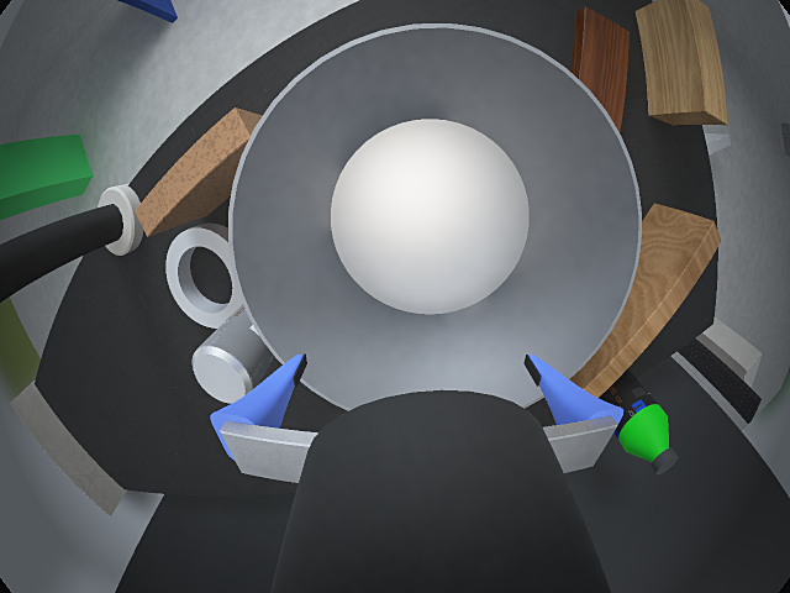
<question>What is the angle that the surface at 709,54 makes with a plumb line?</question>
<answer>roughly 90 deg</answer>
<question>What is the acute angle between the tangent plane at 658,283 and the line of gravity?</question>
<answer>roughly 0 deg</answer>
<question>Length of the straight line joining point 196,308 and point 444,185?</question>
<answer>roughly 290 millimeters</answer>
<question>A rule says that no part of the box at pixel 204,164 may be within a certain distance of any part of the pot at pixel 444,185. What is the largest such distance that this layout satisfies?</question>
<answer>roughly 22 millimeters</answer>
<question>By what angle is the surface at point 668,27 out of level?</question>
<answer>roughly 90 deg</answer>
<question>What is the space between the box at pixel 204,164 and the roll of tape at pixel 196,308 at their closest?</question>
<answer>roughly 8 millimeters</answer>
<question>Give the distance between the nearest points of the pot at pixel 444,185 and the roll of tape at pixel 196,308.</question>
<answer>roughly 80 millimeters</answer>
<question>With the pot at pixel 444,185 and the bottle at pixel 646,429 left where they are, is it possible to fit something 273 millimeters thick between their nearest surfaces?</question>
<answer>no</answer>
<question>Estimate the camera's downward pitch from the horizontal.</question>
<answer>roughly 66 deg</answer>
